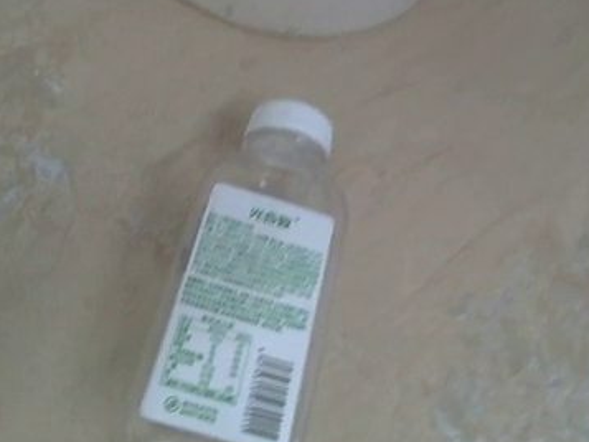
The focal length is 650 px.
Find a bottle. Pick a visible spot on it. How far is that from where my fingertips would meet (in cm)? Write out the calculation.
Where the fingertips would meet: pixel (287, 372), depth: about 9.4 cm
Bottle: pixel (231, 355), depth: about 23.4 cm
Forward = object depth - fingertip depth = 23.4 - 9.4 = 14.0 cm
Right of the fingertips: about -1.9 cm
Down from the fingertips: about 4.5 cm
Total distance = sqrt(forward^2 + right^2 + down^2) = sqrt(14.0^2 + (-1.9)^2 + 4.5^2) = 14.8 cm
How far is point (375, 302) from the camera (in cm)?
29.9
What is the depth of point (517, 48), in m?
0.398
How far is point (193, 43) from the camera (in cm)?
34.5
